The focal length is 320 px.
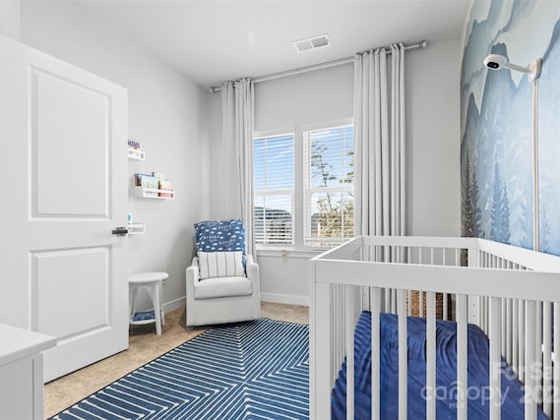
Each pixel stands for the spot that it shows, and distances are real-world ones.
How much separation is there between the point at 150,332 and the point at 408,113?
3.00 metres

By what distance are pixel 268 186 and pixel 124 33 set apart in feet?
6.43

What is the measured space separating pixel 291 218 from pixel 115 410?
2.36m

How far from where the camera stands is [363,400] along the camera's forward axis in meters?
1.02

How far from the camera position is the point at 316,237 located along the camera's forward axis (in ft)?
11.3

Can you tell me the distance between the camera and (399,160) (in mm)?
2922

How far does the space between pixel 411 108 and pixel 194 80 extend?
2.35 meters

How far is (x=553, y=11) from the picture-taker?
108 cm

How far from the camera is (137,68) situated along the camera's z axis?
2.91 meters

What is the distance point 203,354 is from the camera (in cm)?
222

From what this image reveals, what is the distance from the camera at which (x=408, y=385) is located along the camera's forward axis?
108cm

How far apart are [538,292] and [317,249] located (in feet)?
8.82

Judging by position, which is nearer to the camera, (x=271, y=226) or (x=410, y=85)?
(x=410, y=85)

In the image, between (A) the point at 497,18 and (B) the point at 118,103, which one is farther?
(B) the point at 118,103

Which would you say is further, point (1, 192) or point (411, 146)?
point (411, 146)

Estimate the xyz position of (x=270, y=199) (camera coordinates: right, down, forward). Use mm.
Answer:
(-113, -123, 3672)

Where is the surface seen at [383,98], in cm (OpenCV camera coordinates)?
(95, -103, 296)

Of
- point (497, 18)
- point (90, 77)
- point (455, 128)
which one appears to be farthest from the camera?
point (455, 128)

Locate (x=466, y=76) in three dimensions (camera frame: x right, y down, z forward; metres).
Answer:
(1.43, -1.03, 2.46)

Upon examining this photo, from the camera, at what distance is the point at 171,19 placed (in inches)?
99.6

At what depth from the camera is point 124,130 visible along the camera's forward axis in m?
2.36

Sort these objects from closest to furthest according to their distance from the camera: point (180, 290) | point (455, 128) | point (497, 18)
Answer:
point (497, 18), point (455, 128), point (180, 290)

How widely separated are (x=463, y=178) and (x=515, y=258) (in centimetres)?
152
